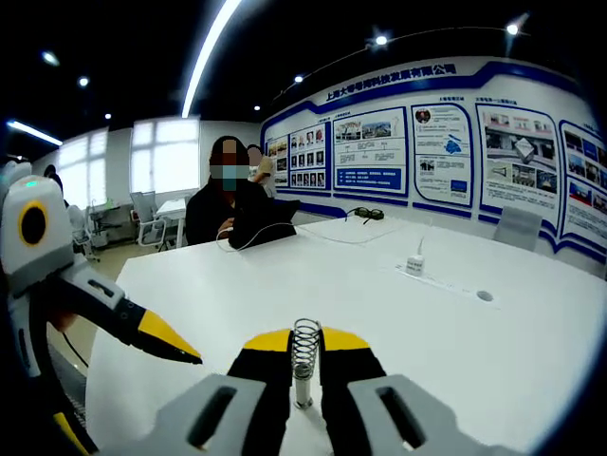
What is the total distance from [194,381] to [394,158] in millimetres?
2463

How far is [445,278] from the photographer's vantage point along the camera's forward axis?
34.5 centimetres

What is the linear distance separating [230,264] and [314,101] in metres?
3.366

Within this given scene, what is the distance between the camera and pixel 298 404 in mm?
131

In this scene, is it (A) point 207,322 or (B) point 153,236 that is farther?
(B) point 153,236

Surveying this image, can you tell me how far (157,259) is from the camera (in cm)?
44.3

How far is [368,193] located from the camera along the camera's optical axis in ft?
8.155

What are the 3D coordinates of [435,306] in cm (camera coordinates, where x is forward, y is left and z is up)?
(26.3, -21.2, -11.8)

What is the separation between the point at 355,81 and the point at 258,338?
3098 millimetres

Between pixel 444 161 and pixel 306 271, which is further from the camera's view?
pixel 444 161

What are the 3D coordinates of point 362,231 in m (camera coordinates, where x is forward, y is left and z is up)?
(0.742, -0.213, 0.013)

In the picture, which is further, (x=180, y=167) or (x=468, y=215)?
(x=180, y=167)

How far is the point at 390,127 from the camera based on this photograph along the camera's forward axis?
1.979 metres

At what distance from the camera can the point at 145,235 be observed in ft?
5.520

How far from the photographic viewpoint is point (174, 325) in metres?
0.219

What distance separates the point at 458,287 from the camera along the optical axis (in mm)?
304

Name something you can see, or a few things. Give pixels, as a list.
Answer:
- spring (304,347)

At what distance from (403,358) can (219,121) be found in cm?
510.5
